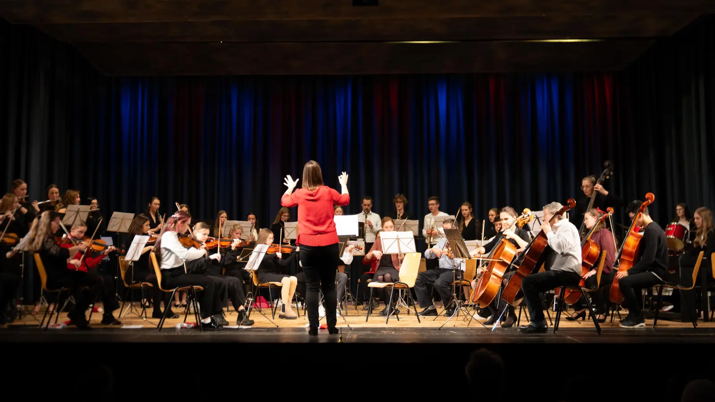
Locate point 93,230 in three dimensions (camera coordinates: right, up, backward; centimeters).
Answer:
(-354, -39, -741)

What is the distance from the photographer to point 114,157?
10125mm

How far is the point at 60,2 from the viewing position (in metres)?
7.02

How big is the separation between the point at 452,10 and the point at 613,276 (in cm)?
387

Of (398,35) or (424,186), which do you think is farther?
(424,186)

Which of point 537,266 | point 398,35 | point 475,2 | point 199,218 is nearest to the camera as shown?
point 537,266

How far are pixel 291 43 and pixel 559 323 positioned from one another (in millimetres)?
5777

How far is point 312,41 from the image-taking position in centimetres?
853

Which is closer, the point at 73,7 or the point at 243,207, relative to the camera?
the point at 73,7

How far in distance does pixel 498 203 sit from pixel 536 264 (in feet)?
16.4

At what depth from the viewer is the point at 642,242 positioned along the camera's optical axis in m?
5.56

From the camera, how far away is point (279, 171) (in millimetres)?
10172

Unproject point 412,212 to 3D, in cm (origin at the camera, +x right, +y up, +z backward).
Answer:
(100, -21, -1007)

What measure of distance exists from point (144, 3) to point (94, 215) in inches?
132

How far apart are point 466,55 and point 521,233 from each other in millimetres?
4292

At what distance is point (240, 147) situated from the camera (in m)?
10.3

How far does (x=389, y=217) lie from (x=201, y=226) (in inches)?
119

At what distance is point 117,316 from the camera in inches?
266

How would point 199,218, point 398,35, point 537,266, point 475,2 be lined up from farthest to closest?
1. point 199,218
2. point 398,35
3. point 475,2
4. point 537,266

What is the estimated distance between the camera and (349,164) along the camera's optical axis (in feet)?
33.5

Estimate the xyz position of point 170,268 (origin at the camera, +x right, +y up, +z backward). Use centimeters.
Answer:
(-179, -64, -530)

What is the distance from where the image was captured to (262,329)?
530 centimetres

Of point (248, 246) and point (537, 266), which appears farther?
point (248, 246)
